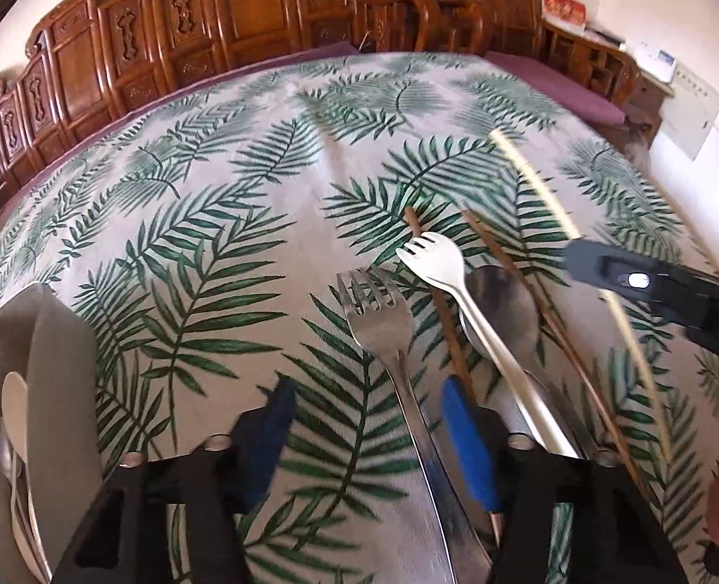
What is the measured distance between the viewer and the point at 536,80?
640mm

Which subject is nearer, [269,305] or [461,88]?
[269,305]

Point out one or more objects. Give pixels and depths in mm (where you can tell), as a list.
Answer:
- small cream-coloured plastic fork (433, 262): 138 mm
- steel spoon (504, 308): 134 mm
- grey tray (61, 364)
- white plastic spoon (14, 409)
- steel fork (378, 313): 130 mm
- palm-leaf tablecloth (208, 262): 169 mm

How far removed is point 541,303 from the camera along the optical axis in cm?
14.8

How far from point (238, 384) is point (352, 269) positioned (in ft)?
0.269

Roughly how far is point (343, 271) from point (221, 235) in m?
0.086

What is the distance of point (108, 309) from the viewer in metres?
0.157

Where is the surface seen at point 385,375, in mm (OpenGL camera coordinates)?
(11, -36, -132)

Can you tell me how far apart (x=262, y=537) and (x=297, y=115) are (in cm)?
33.4

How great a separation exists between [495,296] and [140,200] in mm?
284

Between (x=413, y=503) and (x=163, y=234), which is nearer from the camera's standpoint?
(x=413, y=503)

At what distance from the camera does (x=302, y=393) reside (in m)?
0.129

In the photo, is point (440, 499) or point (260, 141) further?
point (260, 141)

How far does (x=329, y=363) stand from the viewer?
0.447ft

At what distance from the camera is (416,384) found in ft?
0.425

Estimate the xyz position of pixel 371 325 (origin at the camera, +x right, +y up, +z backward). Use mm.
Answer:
(5, -14, -128)

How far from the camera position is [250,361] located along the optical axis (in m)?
0.138

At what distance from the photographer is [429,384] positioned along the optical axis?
12.9 centimetres
